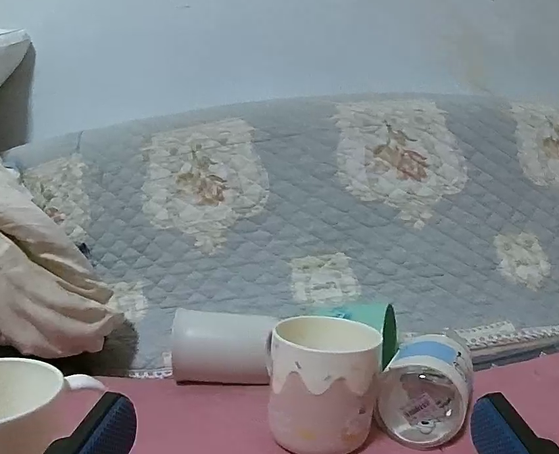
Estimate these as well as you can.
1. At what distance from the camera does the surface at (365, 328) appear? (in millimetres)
306mm
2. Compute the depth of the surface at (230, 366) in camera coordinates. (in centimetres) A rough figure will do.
38cm
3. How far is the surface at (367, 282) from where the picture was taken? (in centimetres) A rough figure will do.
52cm
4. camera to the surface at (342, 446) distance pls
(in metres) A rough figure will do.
0.26m
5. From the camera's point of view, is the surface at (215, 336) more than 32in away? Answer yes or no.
no
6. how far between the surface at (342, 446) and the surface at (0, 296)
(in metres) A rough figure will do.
0.36m
